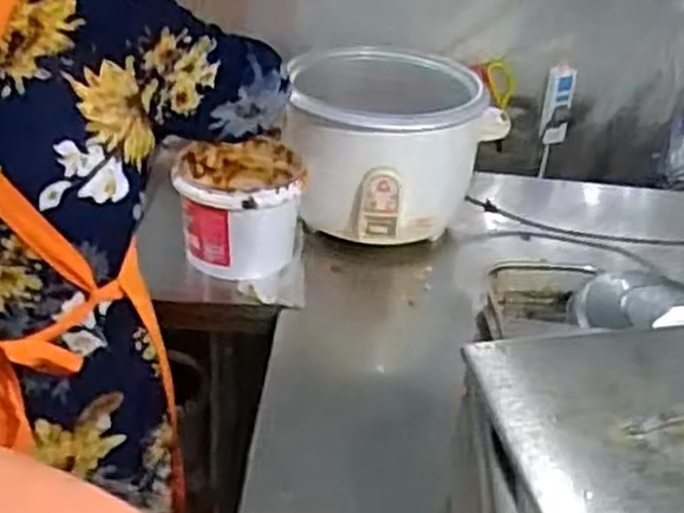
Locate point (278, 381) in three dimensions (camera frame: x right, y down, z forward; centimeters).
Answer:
(-9.8, 19.3, 132.4)

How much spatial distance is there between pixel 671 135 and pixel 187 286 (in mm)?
1017

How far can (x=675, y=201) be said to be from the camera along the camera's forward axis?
5.064ft

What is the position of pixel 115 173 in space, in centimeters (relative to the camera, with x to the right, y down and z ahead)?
(-21.6, -7.9, 82.3)

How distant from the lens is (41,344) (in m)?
0.821

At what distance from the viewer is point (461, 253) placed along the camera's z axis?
1395 millimetres

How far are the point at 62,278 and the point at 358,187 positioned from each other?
0.504 metres

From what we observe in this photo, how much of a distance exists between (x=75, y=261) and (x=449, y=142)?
576 millimetres

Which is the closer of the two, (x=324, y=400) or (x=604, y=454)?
(x=604, y=454)

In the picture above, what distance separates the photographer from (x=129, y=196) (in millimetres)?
853

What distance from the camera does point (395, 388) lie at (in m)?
1.297

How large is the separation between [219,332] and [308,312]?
146 mm

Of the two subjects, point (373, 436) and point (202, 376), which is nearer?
point (373, 436)

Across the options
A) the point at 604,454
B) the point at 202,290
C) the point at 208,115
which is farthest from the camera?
the point at 202,290

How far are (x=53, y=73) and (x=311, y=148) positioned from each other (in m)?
0.515

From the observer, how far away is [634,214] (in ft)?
5.098

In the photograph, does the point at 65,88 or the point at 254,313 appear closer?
the point at 65,88

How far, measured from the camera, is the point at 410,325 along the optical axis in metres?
1.275

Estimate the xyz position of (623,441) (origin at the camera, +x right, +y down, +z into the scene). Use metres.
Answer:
(0.234, 0.154, 0.700)

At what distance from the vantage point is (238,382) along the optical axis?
1309 mm

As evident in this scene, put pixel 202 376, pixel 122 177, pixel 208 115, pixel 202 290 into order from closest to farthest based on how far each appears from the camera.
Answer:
pixel 122 177 → pixel 208 115 → pixel 202 290 → pixel 202 376

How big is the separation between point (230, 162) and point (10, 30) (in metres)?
0.563

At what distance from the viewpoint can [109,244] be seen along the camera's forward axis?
33.58 inches
